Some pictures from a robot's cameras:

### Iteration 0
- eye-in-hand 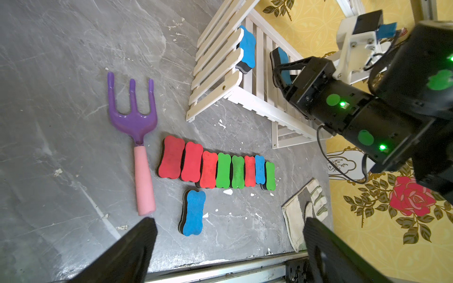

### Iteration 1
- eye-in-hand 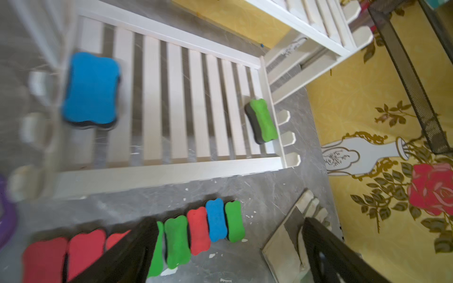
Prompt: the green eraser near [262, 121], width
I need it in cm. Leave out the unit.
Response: 3.6

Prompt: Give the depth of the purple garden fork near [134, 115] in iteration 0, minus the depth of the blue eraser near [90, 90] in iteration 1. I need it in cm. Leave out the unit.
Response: 12.2

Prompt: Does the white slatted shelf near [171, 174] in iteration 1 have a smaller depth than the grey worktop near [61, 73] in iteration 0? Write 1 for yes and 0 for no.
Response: 1

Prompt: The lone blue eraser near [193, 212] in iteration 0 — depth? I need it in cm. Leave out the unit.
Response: 29.0

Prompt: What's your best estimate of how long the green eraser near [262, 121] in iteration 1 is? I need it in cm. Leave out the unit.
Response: 6.9

